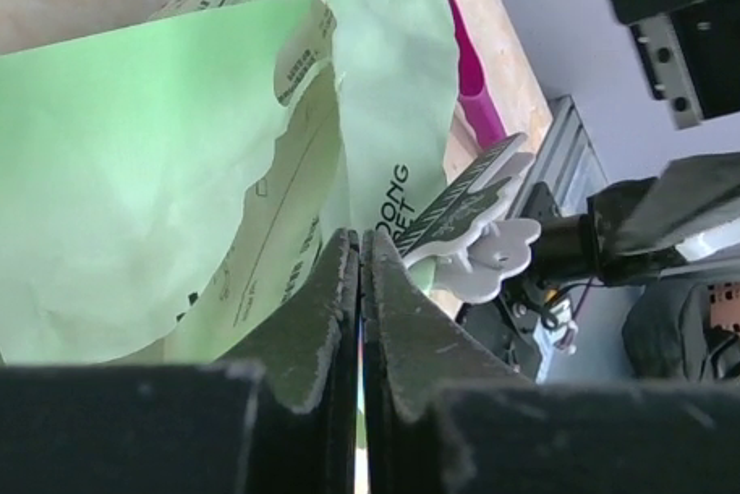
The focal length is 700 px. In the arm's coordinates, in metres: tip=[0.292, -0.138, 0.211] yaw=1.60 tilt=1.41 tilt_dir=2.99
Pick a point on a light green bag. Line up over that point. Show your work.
Light green bag: pixel (156, 154)
Spot straight below the gripper: (153, 307)
Gap right in the image ≈ -0.015 m
Gap up in the image ≈ 0.037 m
Image right, in the arm's axes = (cos(yaw), sin(yaw)) = (cos(1.60), sin(1.60)) = (-0.029, 1.000)
Image up, in the arm's axes = (-sin(yaw), cos(yaw)) = (-1.000, -0.029)
Move = gap right × image right + gap up × image up = -0.015 × (-0.029, 1.000) + 0.037 × (-1.000, -0.029) = (-0.037, -0.016) m
New position = tip + move = (0.292, -0.138) + (-0.037, -0.016) = (0.255, -0.154) m
Distance to move = √((-0.037)² + (-0.016)²) = 0.040 m
Lined up to begin with (within 0.02 m)? 0.040 ≥ 0.02, so no
